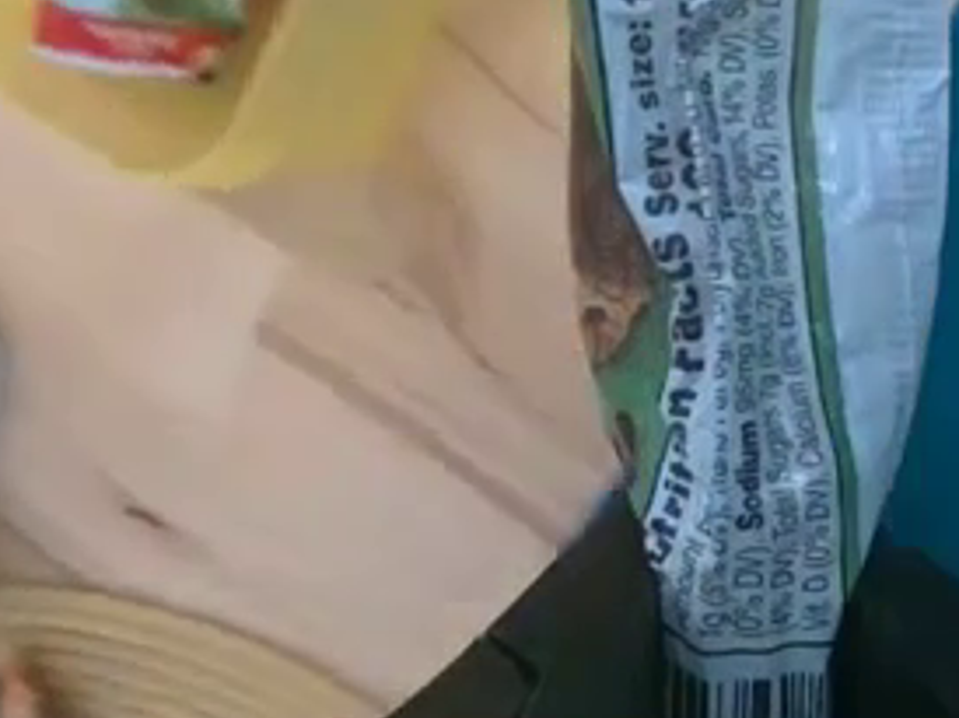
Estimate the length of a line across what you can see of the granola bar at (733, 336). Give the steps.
Real span ≈ 2.3 cm
Endpoints: (586, 336), (925, 336)
Span in pixels = 925 - 586 = 339 px
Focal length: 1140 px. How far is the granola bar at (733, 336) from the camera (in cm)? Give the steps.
Distance = focal length × real span / span in pixels = 1140 × 2.3 / 339 = 7.7 cm
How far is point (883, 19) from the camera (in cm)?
7.5
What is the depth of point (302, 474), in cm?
25.5
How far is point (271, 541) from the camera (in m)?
0.26
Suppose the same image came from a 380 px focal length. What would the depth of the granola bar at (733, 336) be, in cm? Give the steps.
Distance = focal length × real span / span in pixels = 380 × 2.3 / 339 = 2.6 cm
